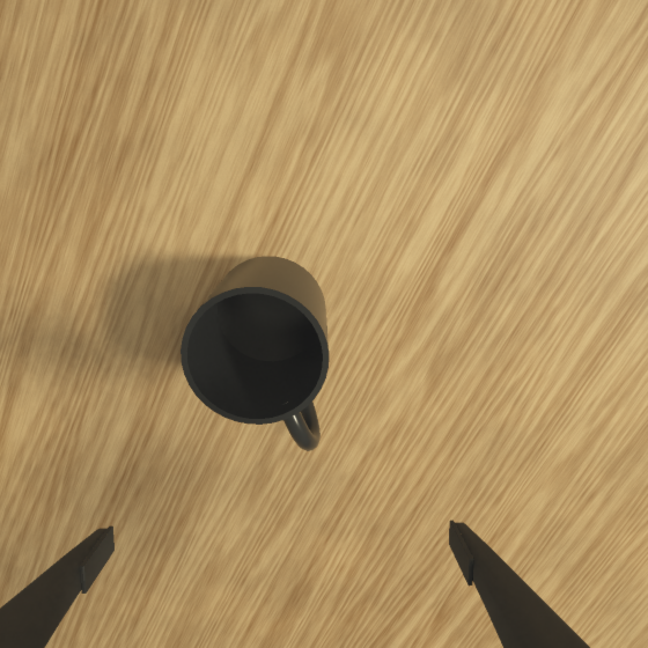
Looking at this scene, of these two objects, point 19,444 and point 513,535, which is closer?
point 19,444

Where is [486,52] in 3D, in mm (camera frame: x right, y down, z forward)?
(86, -144, 260)

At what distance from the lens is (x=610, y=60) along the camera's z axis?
262mm

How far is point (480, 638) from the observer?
0.388 m

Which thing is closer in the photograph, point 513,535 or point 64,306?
point 64,306

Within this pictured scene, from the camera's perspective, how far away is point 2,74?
0.260 m

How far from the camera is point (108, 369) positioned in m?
0.313

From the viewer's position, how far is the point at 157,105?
0.871 feet

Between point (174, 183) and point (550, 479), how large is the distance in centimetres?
31.5

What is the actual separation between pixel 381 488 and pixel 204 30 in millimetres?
301

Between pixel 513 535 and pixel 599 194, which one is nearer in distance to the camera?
pixel 599 194

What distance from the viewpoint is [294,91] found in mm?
265

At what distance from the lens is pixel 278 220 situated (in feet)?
0.936

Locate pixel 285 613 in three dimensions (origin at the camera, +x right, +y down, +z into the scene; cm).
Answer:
(-3.0, 22.3, 37.7)

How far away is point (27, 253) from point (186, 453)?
15.9cm

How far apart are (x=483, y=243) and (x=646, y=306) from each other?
4.45 inches

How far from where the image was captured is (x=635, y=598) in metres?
0.378
